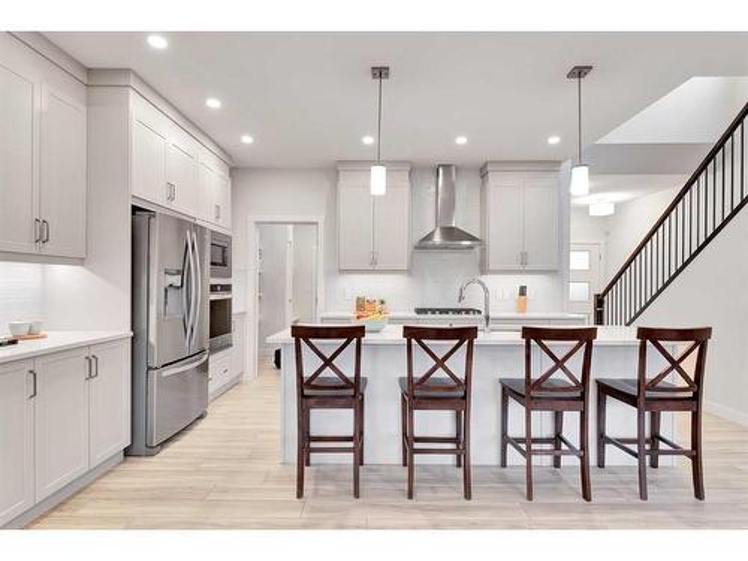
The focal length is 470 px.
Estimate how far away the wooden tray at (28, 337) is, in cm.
281.9
